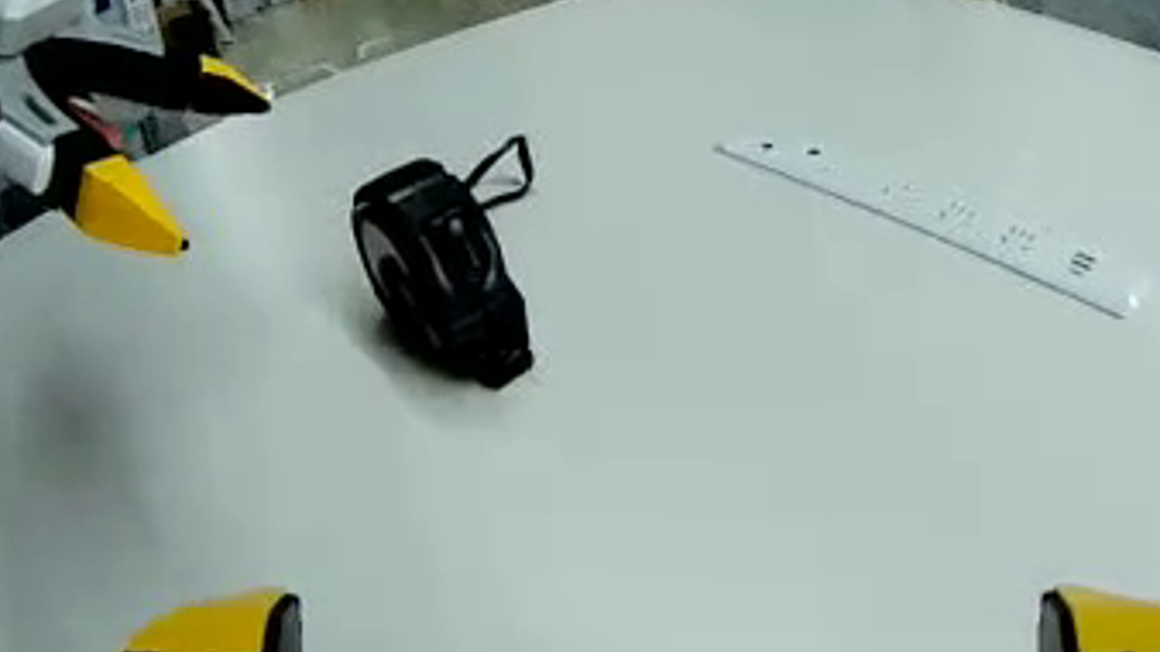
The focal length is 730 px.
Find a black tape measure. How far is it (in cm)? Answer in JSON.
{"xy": [423, 228], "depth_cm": 29.4}
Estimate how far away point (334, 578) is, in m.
0.23
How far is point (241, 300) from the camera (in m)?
0.38
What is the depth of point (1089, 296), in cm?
35.5
